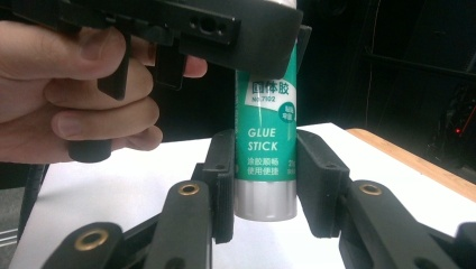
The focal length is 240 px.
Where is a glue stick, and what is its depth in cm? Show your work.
Position in the image: (265, 99)
Edges: (236, 133), (295, 133)
Apparent span = 295 - 236 = 59 px
True span: about 2.2 cm
Distance = focal length * true span / apparent span = 240 * 2.2 / 59 = 8.9 cm
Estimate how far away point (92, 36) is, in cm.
9.1
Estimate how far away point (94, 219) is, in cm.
23.3
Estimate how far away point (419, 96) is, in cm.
121.4
